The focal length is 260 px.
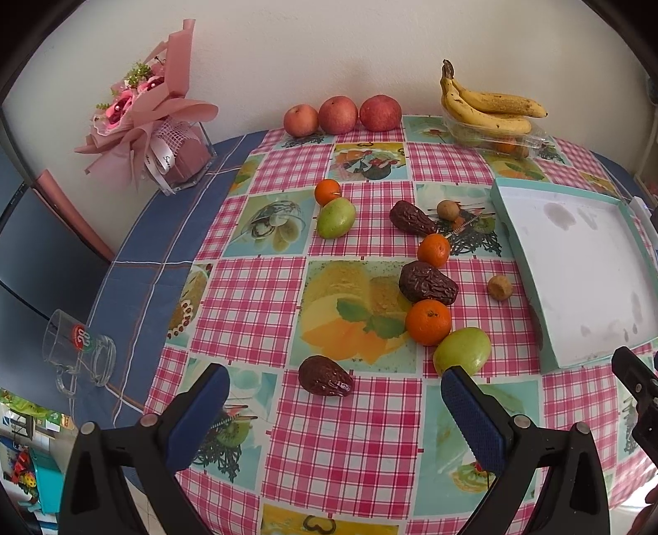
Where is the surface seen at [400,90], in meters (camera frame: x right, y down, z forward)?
(0.140, -0.361, 0.411)

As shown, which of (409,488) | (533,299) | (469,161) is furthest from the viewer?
(469,161)

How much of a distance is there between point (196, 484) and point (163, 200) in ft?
1.75

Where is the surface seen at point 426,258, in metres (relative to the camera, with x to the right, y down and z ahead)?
(0.090, -0.009, 0.223)

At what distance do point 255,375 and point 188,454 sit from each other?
0.544ft

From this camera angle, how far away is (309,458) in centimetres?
16.2

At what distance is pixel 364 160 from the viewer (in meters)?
0.36

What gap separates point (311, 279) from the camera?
0.27 m

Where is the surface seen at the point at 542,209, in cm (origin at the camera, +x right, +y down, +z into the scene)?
(28.4, -8.6, 24.7)

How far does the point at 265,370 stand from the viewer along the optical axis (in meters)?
0.22

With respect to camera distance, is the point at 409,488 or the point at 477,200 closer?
the point at 409,488

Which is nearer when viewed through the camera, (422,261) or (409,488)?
(409,488)

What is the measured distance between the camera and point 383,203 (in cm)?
30.8

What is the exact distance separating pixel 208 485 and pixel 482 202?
44.1 centimetres

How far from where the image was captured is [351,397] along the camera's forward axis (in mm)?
190

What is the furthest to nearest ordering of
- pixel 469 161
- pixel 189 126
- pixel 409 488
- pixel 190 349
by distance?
pixel 189 126 → pixel 469 161 → pixel 190 349 → pixel 409 488

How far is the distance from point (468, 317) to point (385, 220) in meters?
0.14

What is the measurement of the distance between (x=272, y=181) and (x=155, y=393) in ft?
1.11

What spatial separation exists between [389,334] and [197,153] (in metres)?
0.50

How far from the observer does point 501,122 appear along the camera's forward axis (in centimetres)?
28.4

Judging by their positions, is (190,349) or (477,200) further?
(477,200)

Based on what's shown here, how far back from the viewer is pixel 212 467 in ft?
0.54

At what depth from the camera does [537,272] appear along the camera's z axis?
0.21m
